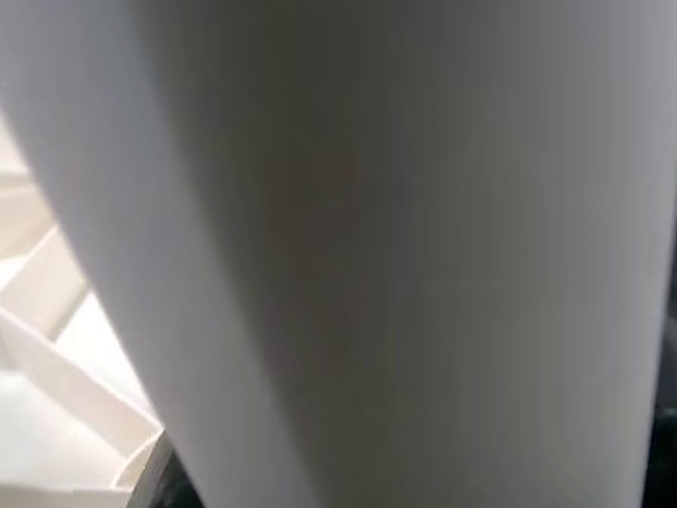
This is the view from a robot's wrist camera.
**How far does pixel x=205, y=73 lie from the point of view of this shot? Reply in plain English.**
Measured from the camera, pixel x=205, y=73 is 4.3 cm away.

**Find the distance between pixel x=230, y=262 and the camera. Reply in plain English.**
The range from the camera to pixel x=230, y=262 is 5.0 cm.

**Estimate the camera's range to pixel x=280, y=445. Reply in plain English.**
The camera sees pixel x=280, y=445 at a depth of 6.0 cm.

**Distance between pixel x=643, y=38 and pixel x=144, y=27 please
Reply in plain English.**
A string stretched from pixel x=643, y=38 to pixel x=144, y=27 would measure 3.7 cm.

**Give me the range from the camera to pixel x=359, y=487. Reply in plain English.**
Pixel x=359, y=487 appears at a camera distance of 6.1 cm.

